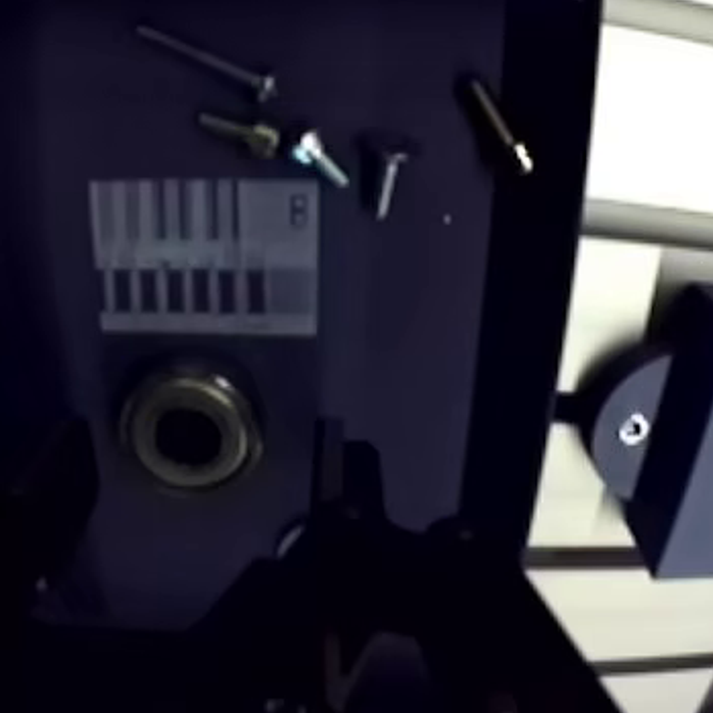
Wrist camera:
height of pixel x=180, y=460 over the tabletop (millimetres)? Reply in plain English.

Measured up from the tabletop, pixel x=180, y=460 is at 17 mm.

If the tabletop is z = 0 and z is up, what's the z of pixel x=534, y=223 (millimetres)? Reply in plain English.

Relative to the tabletop, the height of pixel x=534, y=223 is 19 mm.

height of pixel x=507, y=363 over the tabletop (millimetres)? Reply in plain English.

Relative to the tabletop, the height of pixel x=507, y=363 is 16 mm.

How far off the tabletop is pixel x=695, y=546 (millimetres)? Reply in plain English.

Relative to the tabletop, the height of pixel x=695, y=546 is 25 mm.

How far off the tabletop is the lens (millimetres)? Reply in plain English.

The camera is 169 mm above the tabletop.

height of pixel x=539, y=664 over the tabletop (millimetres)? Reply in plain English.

Measured up from the tabletop, pixel x=539, y=664 is at 102 mm.

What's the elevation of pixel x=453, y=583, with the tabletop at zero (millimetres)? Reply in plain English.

Measured up from the tabletop, pixel x=453, y=583 is at 83 mm.

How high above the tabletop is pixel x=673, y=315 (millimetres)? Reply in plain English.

Pixel x=673, y=315 is 0 mm above the tabletop.

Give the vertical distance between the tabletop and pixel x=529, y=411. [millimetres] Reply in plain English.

Measured up from the tabletop, pixel x=529, y=411 is at 25 mm.

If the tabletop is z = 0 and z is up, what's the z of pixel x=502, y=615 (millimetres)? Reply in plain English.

Pixel x=502, y=615 is 91 mm above the tabletop.

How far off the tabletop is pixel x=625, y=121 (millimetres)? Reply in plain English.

Measured up from the tabletop, pixel x=625, y=121 is at 0 mm.

